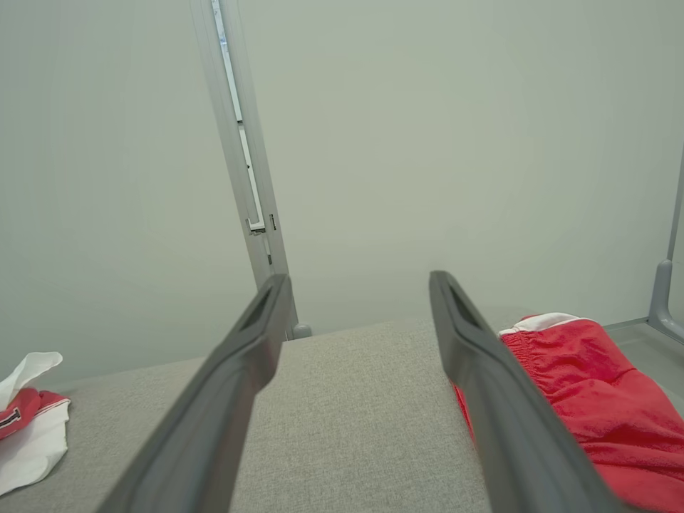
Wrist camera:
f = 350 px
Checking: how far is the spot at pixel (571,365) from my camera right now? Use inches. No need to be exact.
12 in

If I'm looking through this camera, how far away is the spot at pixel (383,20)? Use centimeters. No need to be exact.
65 cm

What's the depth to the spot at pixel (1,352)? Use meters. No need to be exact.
0.74 m

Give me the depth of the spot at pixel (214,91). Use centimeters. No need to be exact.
65 cm

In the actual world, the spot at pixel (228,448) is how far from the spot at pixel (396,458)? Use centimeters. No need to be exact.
26 cm

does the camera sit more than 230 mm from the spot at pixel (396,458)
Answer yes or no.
Yes

